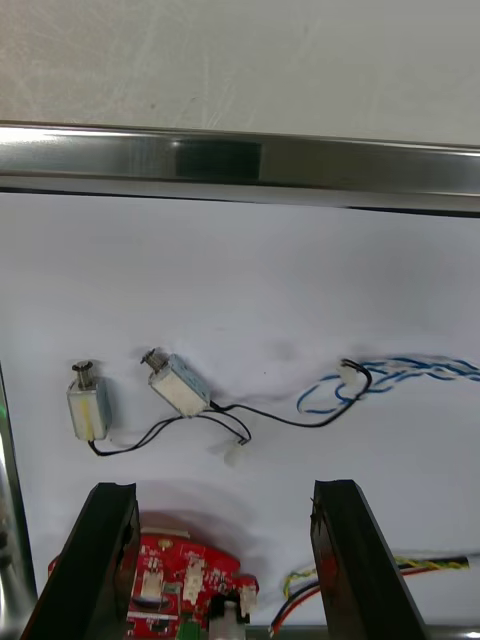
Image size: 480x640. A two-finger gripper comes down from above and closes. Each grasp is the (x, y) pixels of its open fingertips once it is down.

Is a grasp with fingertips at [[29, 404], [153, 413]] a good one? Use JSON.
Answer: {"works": true}

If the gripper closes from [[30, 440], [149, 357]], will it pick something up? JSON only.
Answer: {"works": true}

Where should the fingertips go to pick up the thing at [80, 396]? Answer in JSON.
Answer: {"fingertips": [[47, 413], [138, 409]]}

